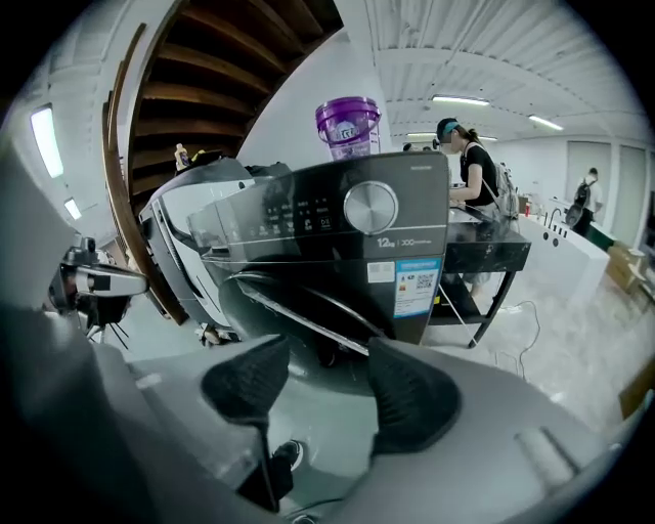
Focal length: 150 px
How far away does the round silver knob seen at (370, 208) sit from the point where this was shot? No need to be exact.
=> 0.17 meters.
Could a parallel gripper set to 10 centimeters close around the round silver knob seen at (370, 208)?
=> Yep.
